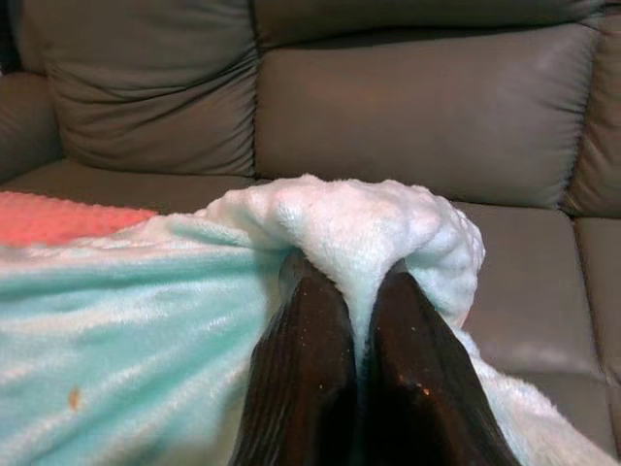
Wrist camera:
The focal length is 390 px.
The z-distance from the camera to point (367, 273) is 7.3 centimeters.
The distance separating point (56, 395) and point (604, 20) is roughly 76.3 centimeters.
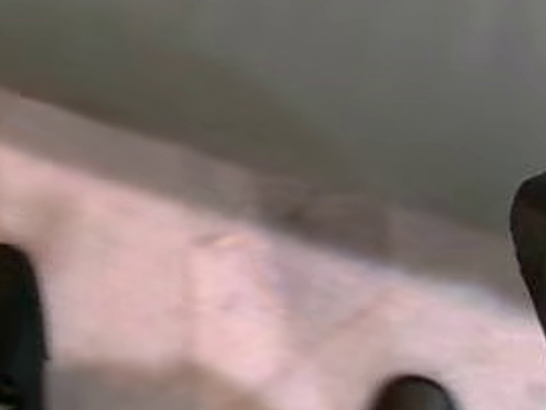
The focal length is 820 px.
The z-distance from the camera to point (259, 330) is 65.2 centimeters.
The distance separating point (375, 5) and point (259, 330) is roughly 46.6 centimeters.
